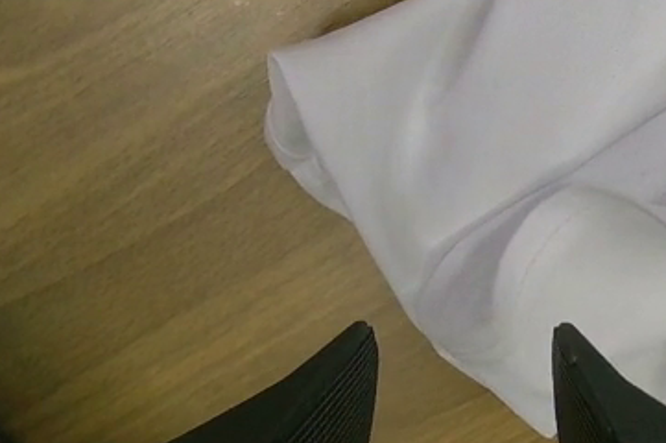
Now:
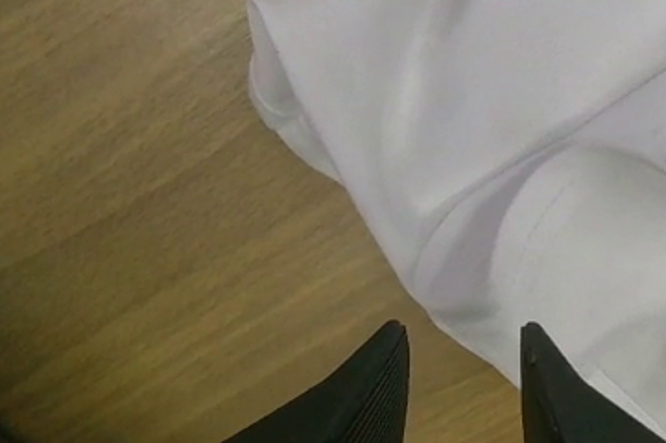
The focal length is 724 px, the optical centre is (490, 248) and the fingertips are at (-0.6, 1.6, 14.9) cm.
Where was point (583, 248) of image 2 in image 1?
[578, 281]
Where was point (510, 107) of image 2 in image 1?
[509, 151]
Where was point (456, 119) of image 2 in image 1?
[459, 161]
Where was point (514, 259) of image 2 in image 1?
[513, 291]
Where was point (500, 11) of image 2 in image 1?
[501, 64]
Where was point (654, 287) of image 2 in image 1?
[645, 316]
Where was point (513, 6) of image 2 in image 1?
[513, 59]
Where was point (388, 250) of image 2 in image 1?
[393, 280]
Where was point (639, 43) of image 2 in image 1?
[628, 93]
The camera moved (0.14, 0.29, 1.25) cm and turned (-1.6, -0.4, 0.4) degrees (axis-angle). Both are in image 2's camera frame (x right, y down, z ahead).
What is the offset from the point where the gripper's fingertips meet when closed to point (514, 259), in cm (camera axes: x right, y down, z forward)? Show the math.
Same point in image 1: (513, 291)
Lens distortion: small, but the parallax is too slight for a reliable depth
Depth ~ 17.6 cm
Right of the camera = (x - centre x) * depth / focal length = (514 - 490) * 17.6 / 724 = 0.6 cm
Down from the camera = (y - centre y) * depth / focal length = (259 - 248) * 17.6 / 724 = 0.3 cm
Offset = (right, down, depth) - fingertips = (0.6, 0.3, 17.6) - (-0.6, 1.6, 14.9) = (1.2, -1.3, 2.7) cm
Would the fingertips close on that exact spot? no
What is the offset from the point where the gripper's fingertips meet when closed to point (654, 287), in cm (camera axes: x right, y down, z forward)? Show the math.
Same point in image 1: (645, 316)
Lens distortion: small
Corrected for the turn = (645, 316) rotated by (1.6, 0.4, -0.4) degrees = (650, 295)
Shift in y = 295 - 287 = 8 px, too small to triangulate
Depth ~ 19.1 cm
Right of the camera = (x - centre x) * depth / focal length = (654 - 490) * 19.1 / 724 = 4.3 cm
Down from the camera = (y - centre y) * depth / focal length = (287 - 248) * 19.1 / 724 = 1.0 cm
Offset = (right, down, depth) - fingertips = (4.3, 1.0, 19.1) - (-0.6, 1.6, 14.9) = (4.9, -0.6, 4.2) cm
Would the fingertips close on that exact spot? no
